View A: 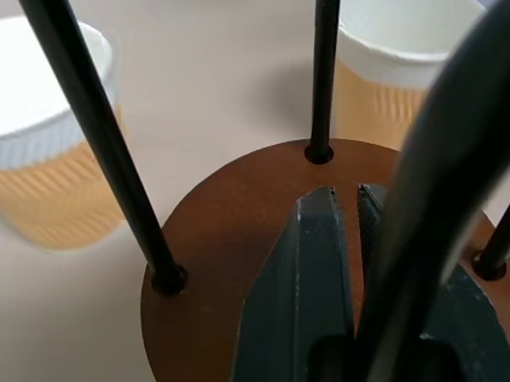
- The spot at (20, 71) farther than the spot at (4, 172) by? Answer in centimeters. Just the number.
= 4.0
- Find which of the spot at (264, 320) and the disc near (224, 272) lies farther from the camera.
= disc near (224, 272)
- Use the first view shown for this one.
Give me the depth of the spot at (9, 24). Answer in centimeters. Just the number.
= 21.1
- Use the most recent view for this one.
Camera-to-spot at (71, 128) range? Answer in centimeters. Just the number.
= 17.8
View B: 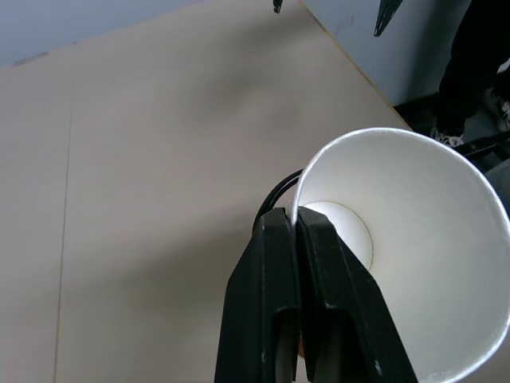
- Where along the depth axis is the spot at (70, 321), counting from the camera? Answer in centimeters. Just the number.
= 27.9
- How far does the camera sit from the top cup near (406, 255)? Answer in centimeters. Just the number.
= 13.3
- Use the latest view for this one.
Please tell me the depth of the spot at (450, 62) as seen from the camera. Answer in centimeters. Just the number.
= 96.4
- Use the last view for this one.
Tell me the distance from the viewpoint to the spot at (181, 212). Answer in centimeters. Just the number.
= 32.1
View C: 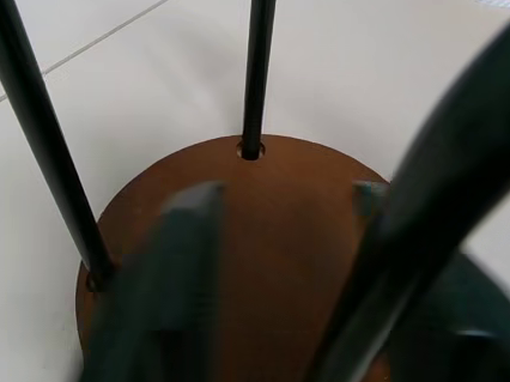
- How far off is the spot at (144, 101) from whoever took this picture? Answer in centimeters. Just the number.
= 20.3
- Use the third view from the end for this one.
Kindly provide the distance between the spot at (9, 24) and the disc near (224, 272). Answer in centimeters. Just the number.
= 15.8
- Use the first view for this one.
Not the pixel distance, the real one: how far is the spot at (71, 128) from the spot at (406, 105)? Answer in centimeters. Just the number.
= 14.0
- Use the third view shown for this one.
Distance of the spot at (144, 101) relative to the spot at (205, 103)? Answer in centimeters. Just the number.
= 2.7
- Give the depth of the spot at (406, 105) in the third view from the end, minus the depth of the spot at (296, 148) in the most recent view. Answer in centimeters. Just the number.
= 4.2
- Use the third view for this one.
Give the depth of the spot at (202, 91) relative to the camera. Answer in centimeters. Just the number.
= 20.7
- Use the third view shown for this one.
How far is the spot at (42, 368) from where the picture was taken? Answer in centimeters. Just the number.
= 13.5
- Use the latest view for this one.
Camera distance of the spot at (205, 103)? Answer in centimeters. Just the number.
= 20.2
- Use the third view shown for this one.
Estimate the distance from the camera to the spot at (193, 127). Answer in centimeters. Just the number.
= 19.2
